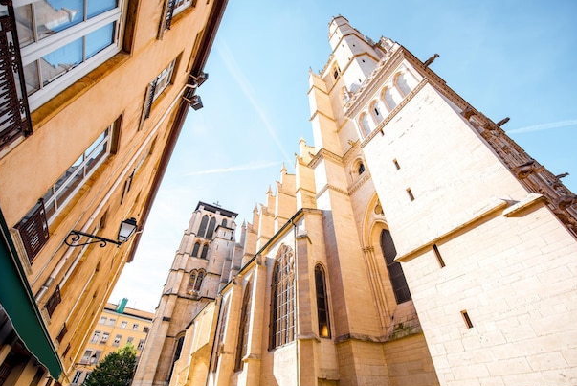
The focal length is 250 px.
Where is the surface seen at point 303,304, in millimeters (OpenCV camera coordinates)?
(509, 3639, 8200)

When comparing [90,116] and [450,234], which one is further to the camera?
[450,234]

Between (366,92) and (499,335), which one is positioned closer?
(499,335)

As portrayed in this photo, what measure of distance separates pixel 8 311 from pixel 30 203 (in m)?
0.94

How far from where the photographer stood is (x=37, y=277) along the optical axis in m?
3.29

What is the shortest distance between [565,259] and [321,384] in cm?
628

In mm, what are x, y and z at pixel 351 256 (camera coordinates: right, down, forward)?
(2485, 2474, 9789)

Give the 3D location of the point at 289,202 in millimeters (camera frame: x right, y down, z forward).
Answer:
(90, 730, 19161)

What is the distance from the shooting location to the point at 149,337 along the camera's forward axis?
70.9ft

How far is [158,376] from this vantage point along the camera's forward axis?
783 inches

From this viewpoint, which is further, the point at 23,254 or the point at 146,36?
the point at 146,36

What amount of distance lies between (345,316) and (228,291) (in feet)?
29.9

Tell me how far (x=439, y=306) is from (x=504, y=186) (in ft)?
9.53

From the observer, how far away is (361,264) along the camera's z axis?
9783mm

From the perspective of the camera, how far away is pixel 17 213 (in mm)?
2017

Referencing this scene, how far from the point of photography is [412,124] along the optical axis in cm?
825

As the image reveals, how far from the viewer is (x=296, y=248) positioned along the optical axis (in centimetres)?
959

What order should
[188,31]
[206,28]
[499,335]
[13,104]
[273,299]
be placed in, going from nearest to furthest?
[13,104] < [499,335] < [188,31] < [206,28] < [273,299]

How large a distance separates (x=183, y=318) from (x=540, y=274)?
25.7m

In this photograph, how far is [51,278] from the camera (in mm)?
4066

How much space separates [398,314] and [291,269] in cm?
417

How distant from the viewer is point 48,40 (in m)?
2.00

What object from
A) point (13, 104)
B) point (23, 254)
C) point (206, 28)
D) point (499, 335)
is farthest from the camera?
point (206, 28)
